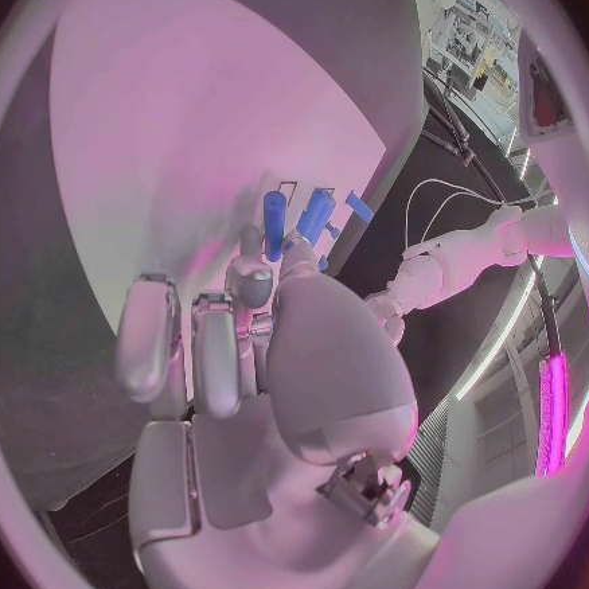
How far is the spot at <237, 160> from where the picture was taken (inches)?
I'd say 3.5 inches.
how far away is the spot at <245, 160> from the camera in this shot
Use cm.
I'd say 9.2 centimetres.
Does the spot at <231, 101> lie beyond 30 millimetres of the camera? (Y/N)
Y
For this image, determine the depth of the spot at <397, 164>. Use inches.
Estimated at 17.0 inches.
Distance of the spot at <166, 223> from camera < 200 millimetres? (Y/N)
Y
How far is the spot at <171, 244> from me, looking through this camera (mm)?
Around 87 millimetres.
